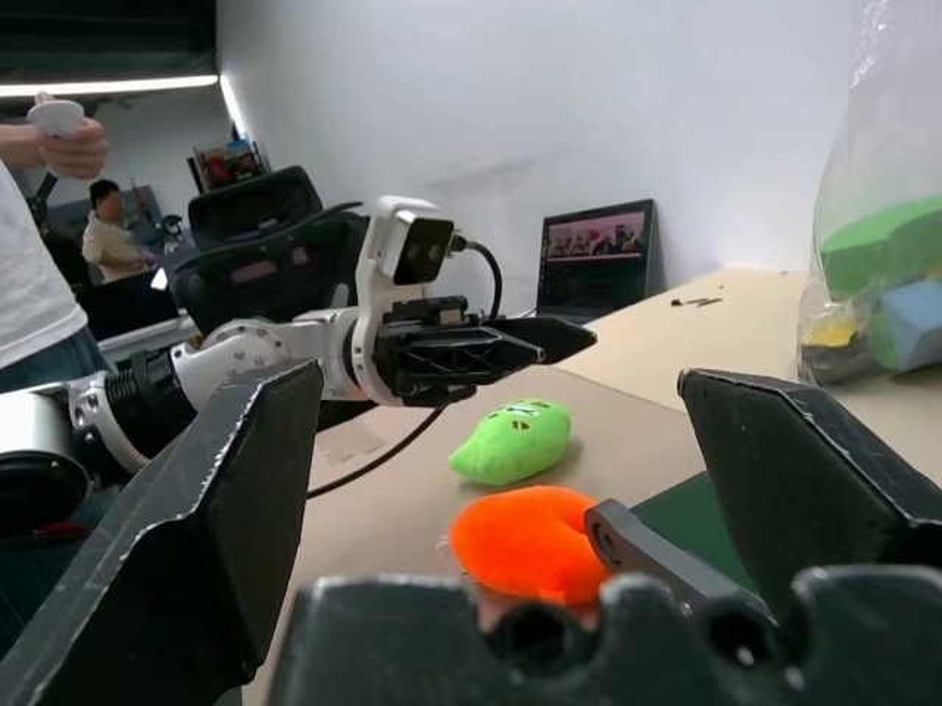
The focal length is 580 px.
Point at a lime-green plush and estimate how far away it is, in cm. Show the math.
Position in the image: (514, 439)
Endpoints: (449, 465), (572, 421)
Size in pixels = √((572 − 449)² + (465 − 421)²) = 131 px
Physical size ≈ 11.0 cm
Depth = focal length × physical size ÷ size in pixels = 580 × 11.0 ÷ 131 = 48.7 cm
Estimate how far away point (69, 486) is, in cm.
28.8
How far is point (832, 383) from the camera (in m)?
0.483
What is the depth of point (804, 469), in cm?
6.9
